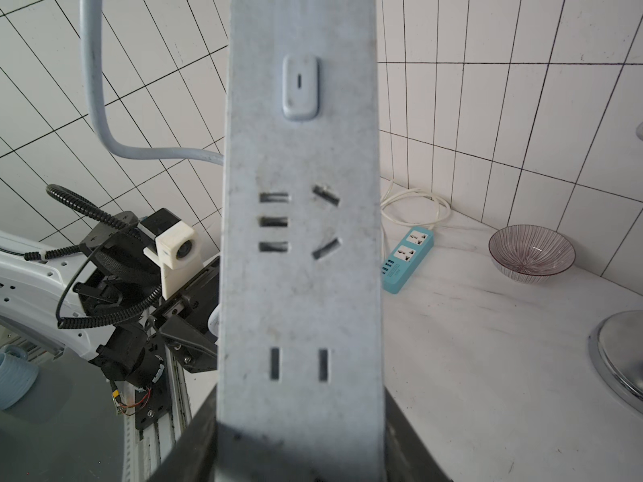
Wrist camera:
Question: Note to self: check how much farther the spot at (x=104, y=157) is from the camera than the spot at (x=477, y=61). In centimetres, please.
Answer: Approx. 8.6 centimetres.

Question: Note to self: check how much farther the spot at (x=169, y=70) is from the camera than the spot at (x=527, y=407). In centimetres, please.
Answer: Approx. 17.3 centimetres.

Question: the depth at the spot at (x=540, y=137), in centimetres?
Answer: Approx. 46.4 centimetres.

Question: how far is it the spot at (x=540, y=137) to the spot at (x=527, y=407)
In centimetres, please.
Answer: Approx. 38.0 centimetres.

